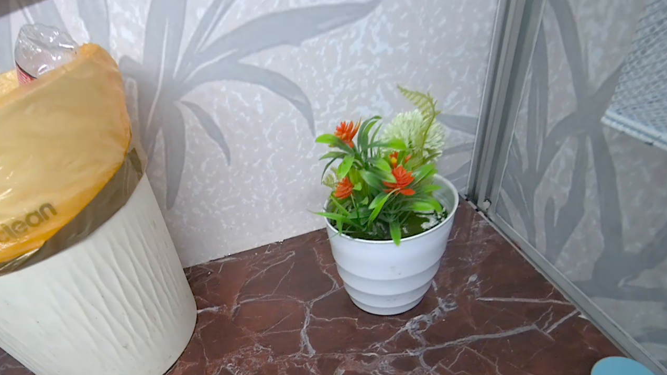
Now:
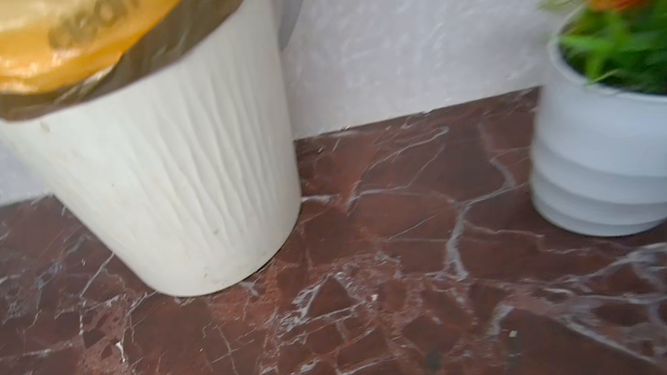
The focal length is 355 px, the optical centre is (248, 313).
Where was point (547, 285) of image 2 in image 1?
[363, 351]
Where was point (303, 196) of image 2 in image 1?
[198, 309]
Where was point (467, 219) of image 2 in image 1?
[312, 313]
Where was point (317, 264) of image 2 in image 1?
[212, 360]
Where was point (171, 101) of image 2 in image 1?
[81, 262]
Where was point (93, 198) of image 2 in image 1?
[20, 334]
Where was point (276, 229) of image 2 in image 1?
[177, 337]
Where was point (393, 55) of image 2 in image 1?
[250, 207]
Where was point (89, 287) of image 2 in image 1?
out of view
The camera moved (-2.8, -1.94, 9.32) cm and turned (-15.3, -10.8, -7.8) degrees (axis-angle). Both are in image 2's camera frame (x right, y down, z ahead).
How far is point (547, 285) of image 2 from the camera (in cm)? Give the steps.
Match in image 1: (363, 351)
Lens distortion: small
With the camera's turn undone = (363, 351) rotated by (15.3, 10.8, 7.8) degrees = (443, 276)
Shift in x = 443 − 547 = -104 px
Pixels from centre = 443 − 248 = 195 px
Depth = (focal length × move right − pixels from centre × move ahead) / shift = (355 × (-2.8) − 195 × 9.32) / (-104) = (-994 − 1817.4) / (-104) = -2811.4 / (-104) = 27.0 cm
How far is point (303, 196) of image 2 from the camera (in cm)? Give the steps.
Match in image 1: (198, 309)
Lens distortion: small, but non-square pixels can throw off triangulation
Depth by eye ≈ 40.4 cm
